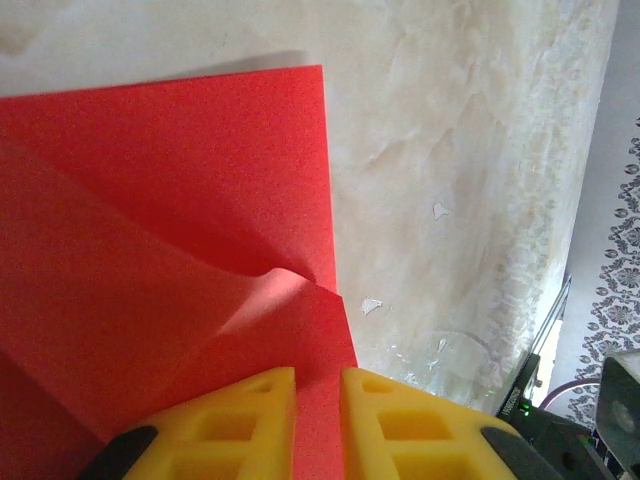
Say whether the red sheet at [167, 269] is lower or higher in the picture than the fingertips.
Higher

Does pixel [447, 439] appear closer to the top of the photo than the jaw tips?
No

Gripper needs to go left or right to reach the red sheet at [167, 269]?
Left

